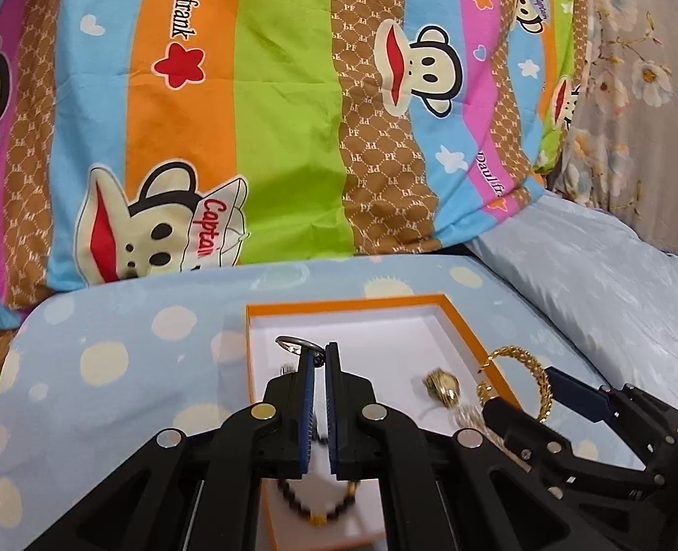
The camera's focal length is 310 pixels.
Pixel (136, 47) — depth?
(A) 40.9 inches (B) 18.9 inches (C) 8.8 inches
Answer:
C
Along the viewing direction, how far away is pixel (92, 128)?
(A) 8.6 inches (B) 5.4 inches
Answer:
A
how far pixel (495, 89) from pixel (177, 101)
(A) 50.0 inches (B) 24.5 inches
Answer:
B
I need to know which is nearer the camera, pixel (177, 101) or pixel (363, 391).
(A) pixel (363, 391) (B) pixel (177, 101)
Answer:
A
Does pixel (362, 196) or pixel (318, 340) sit farther from the camera?
(A) pixel (362, 196) (B) pixel (318, 340)
Answer:
A
Estimate depth: pixel (495, 89).
(A) 10.3 inches (B) 20.6 inches
Answer:
B
How far off is pixel (136, 47) from pixel (362, 196)?
(A) 9.8 inches (B) 14.2 inches
Answer:
B
